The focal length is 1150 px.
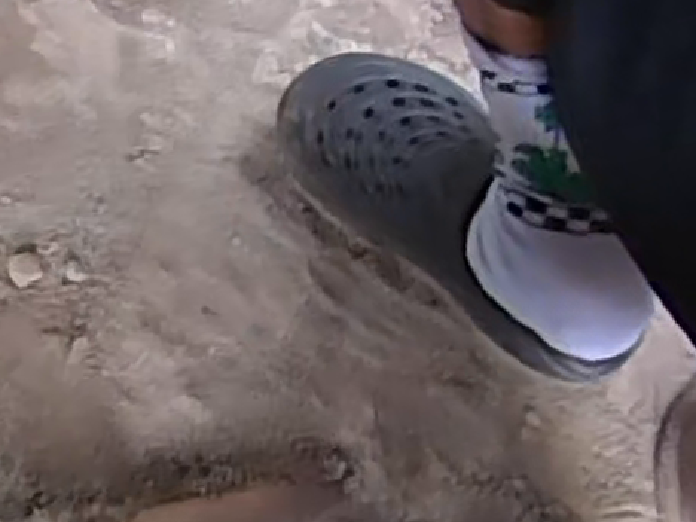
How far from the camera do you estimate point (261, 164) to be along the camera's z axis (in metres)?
0.759

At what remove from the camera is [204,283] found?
714mm

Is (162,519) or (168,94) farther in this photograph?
(168,94)

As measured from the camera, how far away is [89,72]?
744 mm

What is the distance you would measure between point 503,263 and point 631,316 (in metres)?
0.080

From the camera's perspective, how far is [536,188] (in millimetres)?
633

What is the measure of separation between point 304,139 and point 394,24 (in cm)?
13.0

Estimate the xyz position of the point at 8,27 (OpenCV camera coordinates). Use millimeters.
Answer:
(-224, -155, 731)

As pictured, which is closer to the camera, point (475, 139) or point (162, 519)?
point (162, 519)

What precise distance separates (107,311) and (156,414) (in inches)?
2.79

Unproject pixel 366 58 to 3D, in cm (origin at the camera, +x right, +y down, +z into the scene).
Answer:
(1.1, -13.2, 75.4)

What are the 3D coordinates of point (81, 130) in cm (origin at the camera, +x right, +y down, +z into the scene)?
(-17.5, -8.6, 73.6)

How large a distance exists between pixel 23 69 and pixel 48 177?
75 mm

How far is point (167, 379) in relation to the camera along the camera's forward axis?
699 millimetres

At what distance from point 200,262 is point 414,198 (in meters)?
0.139

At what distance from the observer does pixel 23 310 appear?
697 mm

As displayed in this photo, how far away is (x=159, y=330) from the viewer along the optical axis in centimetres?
70.2

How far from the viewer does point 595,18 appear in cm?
48.9

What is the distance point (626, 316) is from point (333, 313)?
17.5 centimetres

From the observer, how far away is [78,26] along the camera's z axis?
2.443 ft
